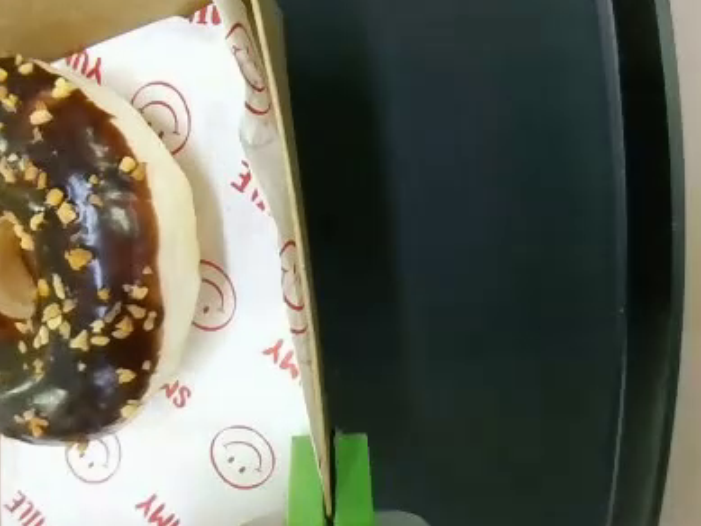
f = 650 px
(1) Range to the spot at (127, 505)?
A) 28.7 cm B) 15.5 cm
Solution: B) 15.5 cm
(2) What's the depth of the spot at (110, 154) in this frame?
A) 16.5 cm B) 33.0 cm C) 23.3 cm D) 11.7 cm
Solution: D) 11.7 cm
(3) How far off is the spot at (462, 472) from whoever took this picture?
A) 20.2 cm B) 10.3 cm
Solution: A) 20.2 cm
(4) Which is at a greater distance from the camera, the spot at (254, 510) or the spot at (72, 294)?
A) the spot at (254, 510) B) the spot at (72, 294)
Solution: A) the spot at (254, 510)
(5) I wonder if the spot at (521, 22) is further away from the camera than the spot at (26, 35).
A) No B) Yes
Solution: B) Yes
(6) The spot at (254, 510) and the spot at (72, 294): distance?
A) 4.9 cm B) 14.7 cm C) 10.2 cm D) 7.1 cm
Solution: D) 7.1 cm
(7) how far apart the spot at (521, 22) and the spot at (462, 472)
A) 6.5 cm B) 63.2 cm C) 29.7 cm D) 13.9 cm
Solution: D) 13.9 cm
